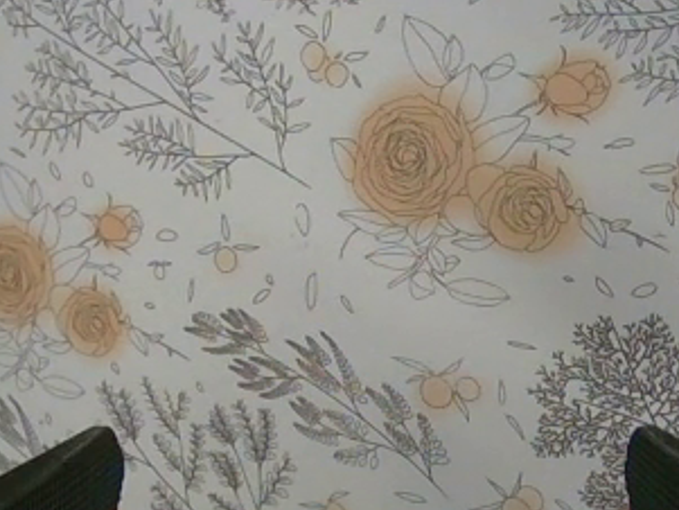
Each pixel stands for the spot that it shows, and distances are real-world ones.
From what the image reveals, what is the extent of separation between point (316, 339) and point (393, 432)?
4.2 cm

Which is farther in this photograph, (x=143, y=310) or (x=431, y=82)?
(x=143, y=310)

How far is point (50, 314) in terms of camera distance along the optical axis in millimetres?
352

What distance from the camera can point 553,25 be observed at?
27.3cm

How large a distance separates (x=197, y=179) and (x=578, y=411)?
155 mm

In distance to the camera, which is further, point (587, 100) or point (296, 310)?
point (296, 310)

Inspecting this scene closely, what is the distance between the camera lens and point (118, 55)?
1.090 ft

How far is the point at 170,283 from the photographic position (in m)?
0.330

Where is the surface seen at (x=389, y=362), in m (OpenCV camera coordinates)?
(0.017, 0.037, 0.299)

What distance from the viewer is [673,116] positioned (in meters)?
0.261

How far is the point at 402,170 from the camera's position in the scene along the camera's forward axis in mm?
294

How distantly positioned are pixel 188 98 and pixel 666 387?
0.190 metres

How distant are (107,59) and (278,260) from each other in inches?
3.90

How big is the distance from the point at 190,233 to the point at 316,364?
0.067 m

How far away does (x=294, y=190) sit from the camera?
1.013 feet

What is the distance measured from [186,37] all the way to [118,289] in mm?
96

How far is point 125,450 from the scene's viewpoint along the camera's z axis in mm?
342

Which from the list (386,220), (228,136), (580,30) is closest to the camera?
(580,30)

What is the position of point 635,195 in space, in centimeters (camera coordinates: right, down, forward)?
(8.9, -1.8, 26.6)

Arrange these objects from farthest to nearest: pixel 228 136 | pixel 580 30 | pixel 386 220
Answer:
pixel 228 136, pixel 386 220, pixel 580 30

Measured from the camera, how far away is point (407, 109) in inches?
11.49

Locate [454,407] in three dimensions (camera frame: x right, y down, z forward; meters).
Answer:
(0.038, 0.051, 0.291)

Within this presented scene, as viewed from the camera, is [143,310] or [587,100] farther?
[143,310]
